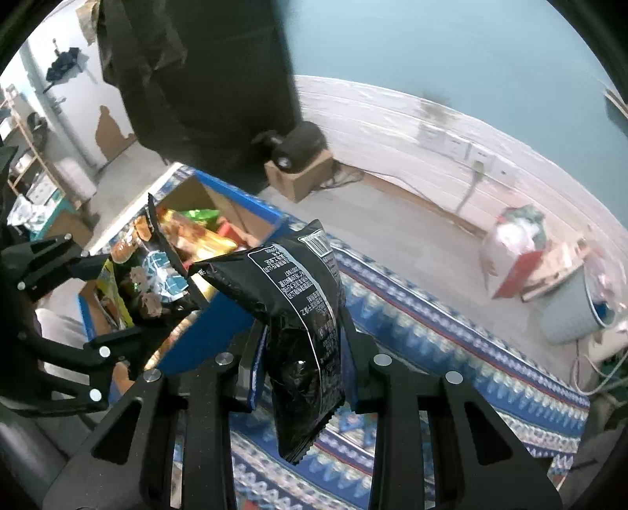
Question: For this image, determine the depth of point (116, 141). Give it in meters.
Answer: 1.681 meters.

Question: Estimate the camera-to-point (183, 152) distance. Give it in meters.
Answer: 0.676 meters.

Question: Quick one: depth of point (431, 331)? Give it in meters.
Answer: 0.267 meters.

